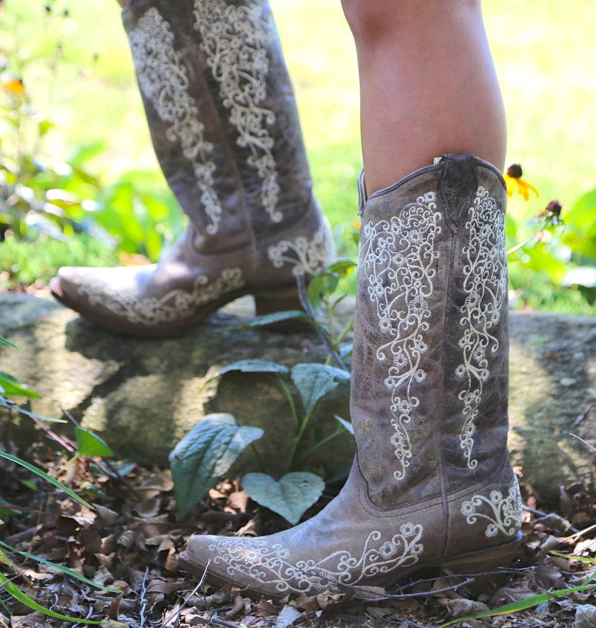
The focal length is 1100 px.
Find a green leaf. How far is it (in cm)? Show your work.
Position in the image: (207, 455)
Edge pixels: (176, 500), (236, 421)
Size in pixels = √((236 - 176)² + (500 - 421)²) = 99 px
True size ≈ 9.3 cm
Distance = focal length × true size / size in pixels = 1100 × 9.3 / 99 = 103.3 cm
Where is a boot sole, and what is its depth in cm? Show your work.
Position in the image: (446, 567)
Edge pixels: (183, 570), (512, 562)
Size in pixels = √((512 - 183)² + (570 - 562)²) = 329 px
True size ≈ 28.6 cm
Distance = focal length × true size / size in pixels = 1100 × 28.6 / 329 = 95.6 cm
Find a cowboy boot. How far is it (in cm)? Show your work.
Position in the image: (410, 402)
Edge pixels: (356, 584), (482, 160)
Size in pixels = √((482 - 356)² + (584 - 160)²) = 442 px
True size ≈ 37.7 cm
Distance = focal length × true size / size in pixels = 1100 × 37.7 / 442 = 93.8 cm
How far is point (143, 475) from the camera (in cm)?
115.3
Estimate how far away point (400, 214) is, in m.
0.90
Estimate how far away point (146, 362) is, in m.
1.24
